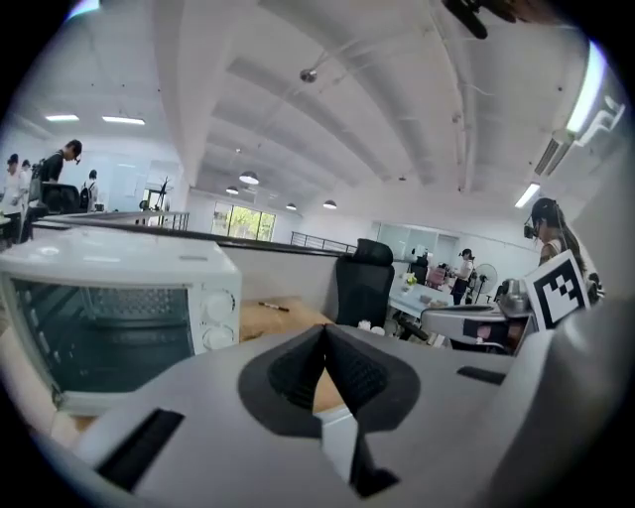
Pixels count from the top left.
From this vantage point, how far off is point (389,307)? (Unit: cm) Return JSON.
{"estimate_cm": 109.9}
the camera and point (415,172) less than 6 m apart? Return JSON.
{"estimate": true}
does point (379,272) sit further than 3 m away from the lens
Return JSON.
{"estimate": false}
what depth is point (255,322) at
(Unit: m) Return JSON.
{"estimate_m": 0.486}
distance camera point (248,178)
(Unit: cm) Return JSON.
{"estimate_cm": 340.6}
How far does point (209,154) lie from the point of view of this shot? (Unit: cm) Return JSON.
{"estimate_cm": 369.5}
